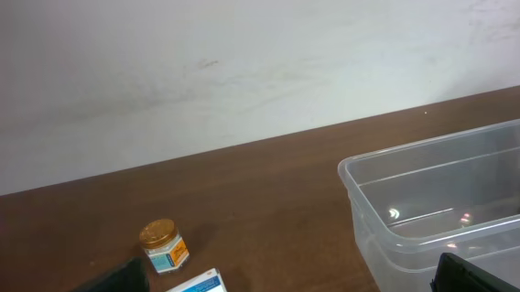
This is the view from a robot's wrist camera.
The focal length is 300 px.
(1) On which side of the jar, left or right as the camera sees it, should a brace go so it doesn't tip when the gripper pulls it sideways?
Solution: right
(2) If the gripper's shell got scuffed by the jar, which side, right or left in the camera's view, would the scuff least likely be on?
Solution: right
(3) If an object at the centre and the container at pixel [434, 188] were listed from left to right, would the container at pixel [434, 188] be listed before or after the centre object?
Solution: after
